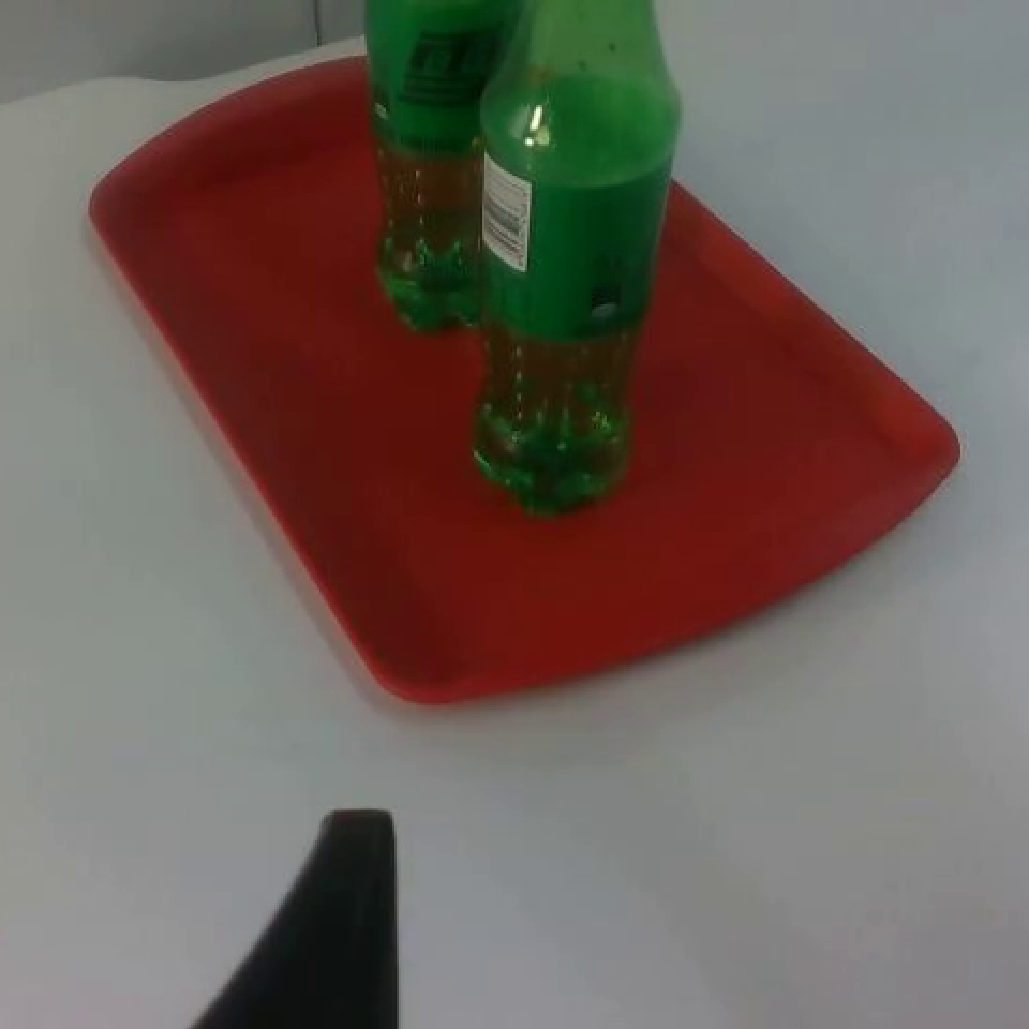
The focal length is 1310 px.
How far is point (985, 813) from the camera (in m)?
0.43
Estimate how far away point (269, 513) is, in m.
0.52
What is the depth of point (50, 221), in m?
0.65
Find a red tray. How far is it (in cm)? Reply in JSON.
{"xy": [783, 451], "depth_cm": 53.4}
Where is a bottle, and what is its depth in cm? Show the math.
Position in the image: (584, 101)
Endpoints: (486, 253), (655, 257)
Size in pixels = √((655 − 486)² + (257 − 253)²) = 169 px
Real size ≈ 5.5 cm
Depth = focal length × real size / size in pixels = 1310 × 5.5 / 169 = 42.6 cm
